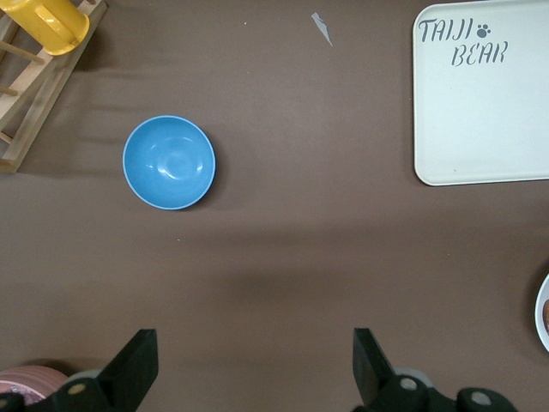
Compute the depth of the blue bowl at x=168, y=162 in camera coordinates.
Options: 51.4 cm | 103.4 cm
51.4 cm

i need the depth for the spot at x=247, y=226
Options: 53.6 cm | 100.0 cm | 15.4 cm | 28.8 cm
53.6 cm

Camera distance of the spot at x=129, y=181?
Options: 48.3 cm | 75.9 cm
48.3 cm

